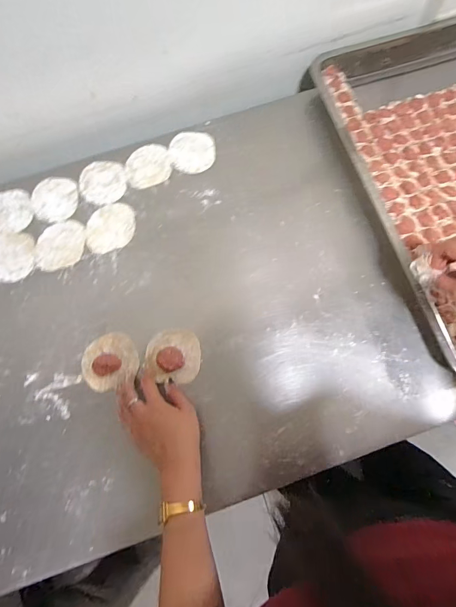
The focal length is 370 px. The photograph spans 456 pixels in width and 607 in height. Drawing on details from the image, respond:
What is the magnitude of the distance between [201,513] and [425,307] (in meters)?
0.389

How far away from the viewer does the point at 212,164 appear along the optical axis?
0.631m

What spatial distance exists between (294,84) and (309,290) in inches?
15.57

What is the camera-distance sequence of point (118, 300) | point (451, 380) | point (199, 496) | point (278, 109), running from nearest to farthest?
point (199, 496)
point (451, 380)
point (118, 300)
point (278, 109)

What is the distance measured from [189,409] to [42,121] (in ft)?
1.680

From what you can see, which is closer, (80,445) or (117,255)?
(80,445)

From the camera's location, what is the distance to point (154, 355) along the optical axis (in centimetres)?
55.9

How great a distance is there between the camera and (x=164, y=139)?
26.06 inches

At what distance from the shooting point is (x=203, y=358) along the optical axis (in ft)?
1.826

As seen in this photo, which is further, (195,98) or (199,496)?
(195,98)

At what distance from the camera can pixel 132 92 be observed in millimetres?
601

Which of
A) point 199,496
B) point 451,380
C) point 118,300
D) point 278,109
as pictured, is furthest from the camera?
point 278,109

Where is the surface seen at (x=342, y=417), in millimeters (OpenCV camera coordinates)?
(161, 157, 514)

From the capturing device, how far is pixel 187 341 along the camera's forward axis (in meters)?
0.563

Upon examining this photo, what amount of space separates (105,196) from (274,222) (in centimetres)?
29.5

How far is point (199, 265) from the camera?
1.930 feet

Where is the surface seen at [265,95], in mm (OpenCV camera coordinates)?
(70, -385, 649)

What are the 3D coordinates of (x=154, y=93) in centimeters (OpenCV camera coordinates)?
(-12.3, -36.0, 61.1)

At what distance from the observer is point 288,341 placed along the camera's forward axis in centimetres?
54.7

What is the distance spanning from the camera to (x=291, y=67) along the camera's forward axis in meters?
0.625

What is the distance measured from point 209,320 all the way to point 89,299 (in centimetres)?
19.3

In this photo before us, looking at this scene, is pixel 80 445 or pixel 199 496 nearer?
pixel 199 496

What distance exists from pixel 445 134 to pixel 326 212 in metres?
0.236
